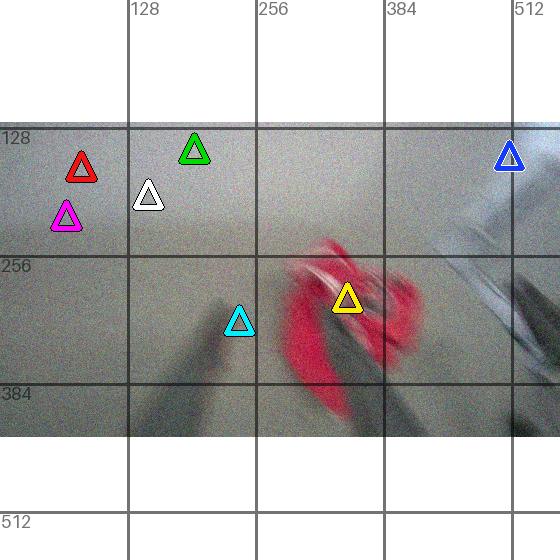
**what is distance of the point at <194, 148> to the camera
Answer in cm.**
about 44.7 cm

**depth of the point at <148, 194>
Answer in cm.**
about 48.1 cm

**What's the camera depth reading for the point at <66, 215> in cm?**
about 44.3 cm

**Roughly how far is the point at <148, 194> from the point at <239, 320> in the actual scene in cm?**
about 39.5 cm

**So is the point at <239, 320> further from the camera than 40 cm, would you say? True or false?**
false

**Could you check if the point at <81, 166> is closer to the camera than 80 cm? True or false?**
true

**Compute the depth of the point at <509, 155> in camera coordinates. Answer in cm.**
about 95.7 cm

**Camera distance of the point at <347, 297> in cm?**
about 25.9 cm

